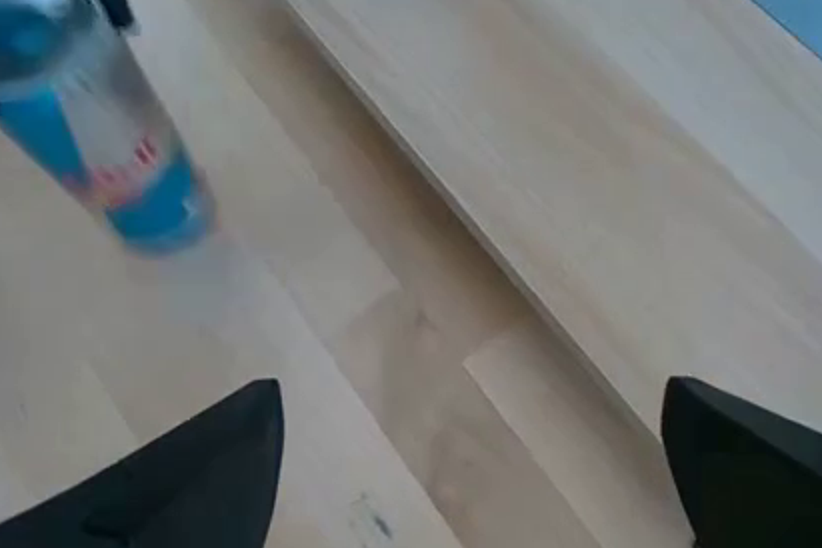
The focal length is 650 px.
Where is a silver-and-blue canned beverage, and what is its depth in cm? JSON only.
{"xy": [25, 39], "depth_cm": 19.1}
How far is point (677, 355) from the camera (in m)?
0.262
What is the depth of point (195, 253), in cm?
32.2
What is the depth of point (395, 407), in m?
0.296
